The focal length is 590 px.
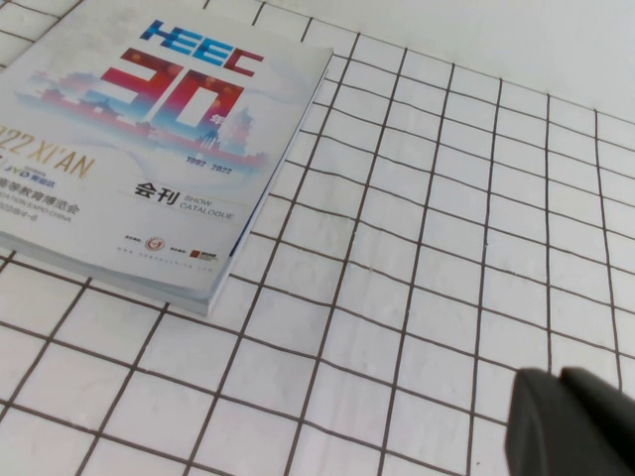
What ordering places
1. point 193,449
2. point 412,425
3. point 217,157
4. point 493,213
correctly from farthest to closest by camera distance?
point 493,213 > point 217,157 > point 412,425 > point 193,449

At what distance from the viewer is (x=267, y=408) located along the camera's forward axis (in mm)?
323

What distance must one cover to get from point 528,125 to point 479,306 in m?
0.216

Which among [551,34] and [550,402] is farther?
[551,34]

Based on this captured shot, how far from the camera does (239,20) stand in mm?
537

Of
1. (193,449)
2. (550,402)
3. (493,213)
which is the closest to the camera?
(550,402)

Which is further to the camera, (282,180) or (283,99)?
(283,99)

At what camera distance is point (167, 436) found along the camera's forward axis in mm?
303

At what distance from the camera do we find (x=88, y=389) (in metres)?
0.309

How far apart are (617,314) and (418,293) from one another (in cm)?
14.6

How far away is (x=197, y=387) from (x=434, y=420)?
0.134 m

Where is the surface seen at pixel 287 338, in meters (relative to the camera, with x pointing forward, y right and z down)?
(0.351, -0.013, 0.055)

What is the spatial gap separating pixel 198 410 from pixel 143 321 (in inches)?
2.38

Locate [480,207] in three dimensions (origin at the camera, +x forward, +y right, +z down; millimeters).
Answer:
(457, 131, -29)

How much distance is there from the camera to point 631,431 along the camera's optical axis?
0.086 metres

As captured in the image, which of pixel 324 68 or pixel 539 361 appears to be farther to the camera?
pixel 324 68

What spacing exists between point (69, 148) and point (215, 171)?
0.310ft

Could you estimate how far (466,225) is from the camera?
442 millimetres

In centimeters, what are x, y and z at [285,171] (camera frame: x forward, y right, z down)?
(43.5, -1.8, -5.4)

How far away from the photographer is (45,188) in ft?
1.214

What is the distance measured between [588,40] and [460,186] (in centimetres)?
19.5

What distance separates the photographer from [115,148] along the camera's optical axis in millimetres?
403

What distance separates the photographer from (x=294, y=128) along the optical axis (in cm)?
45.9
